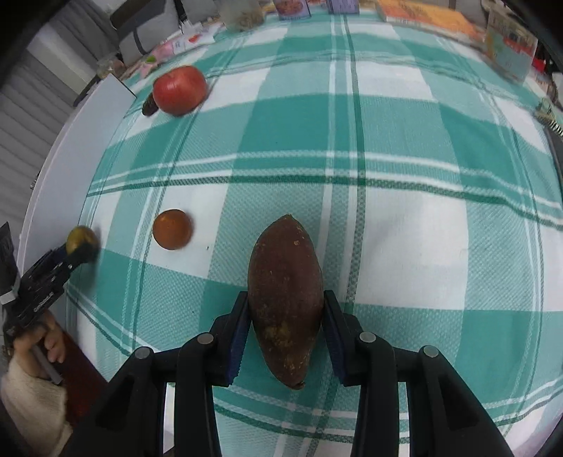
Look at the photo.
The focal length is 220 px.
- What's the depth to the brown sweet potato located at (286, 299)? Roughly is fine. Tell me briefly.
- Roughly 9 centimeters.
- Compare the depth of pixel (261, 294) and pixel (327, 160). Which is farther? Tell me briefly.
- Pixel (327, 160) lies farther out.
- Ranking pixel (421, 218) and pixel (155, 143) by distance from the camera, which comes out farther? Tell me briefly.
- Pixel (155, 143) is the more distant one.
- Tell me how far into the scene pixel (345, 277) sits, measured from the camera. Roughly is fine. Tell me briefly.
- Roughly 12 centimeters.
